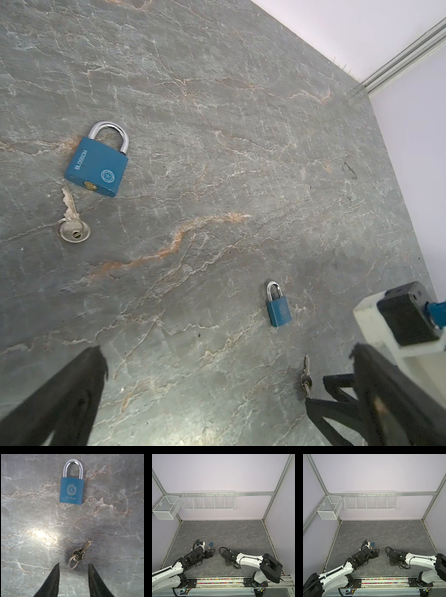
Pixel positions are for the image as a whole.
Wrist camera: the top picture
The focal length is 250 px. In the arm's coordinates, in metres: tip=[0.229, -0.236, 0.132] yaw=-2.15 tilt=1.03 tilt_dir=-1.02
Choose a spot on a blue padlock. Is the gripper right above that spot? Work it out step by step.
Blue padlock: at (97, 165)
Going straight down, the gripper lands at: (127, 354)
Error right in the image ≈ -0.047 m
Error up in the image ≈ 0.126 m
Image right, in the arm's axes = (cos(yaw), sin(yaw)) = (cos(-2.15), sin(-2.15)) = (-0.547, -0.837)
Image up, in the arm's axes = (-sin(yaw), cos(yaw)) = (0.837, -0.547)
Move = error right × image right + error up × image up = -0.047 × (-0.547, -0.837) + 0.126 × (0.837, -0.547) = (0.131, -0.030) m
New position = tip + move = (0.229, -0.236) + (0.131, -0.030) = (0.360, -0.266) m
Length of the move = √(0.131² + (-0.030)²) = 0.134 m
Lined up (within 0.02 m)? 0.134 ≥ 0.02, so no
